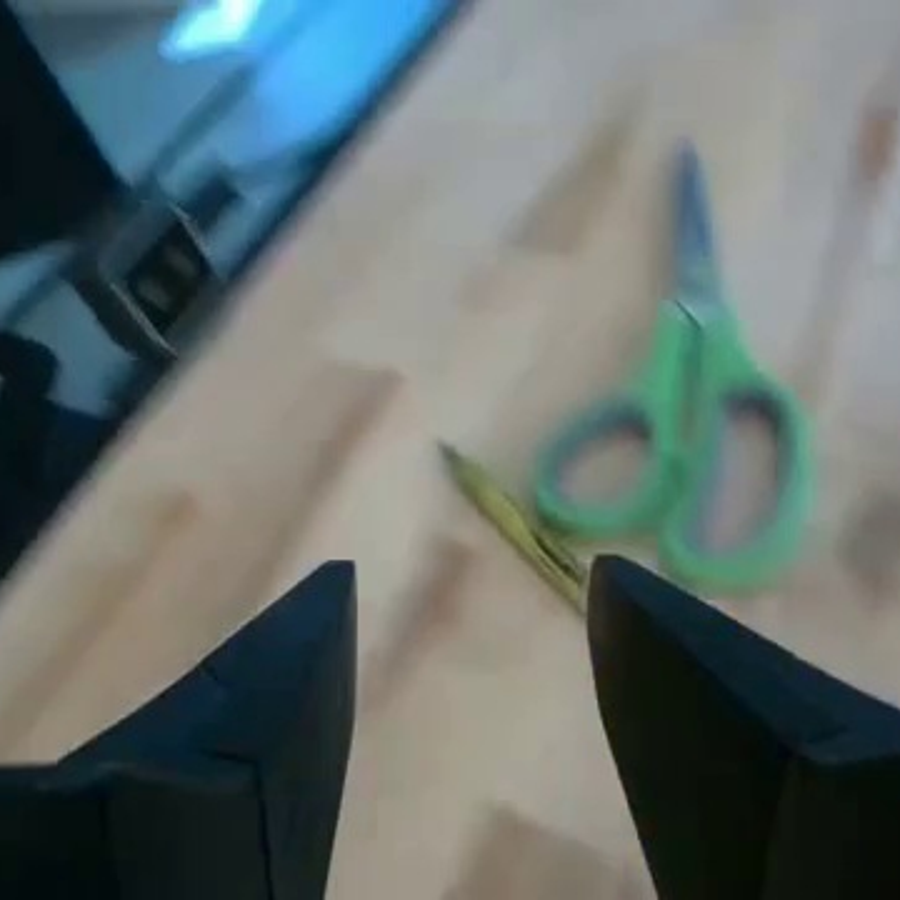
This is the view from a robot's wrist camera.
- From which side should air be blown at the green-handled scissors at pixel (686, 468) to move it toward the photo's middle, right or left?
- Right
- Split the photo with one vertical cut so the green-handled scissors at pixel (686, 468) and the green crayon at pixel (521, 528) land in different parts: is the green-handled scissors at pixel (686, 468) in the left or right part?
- Right
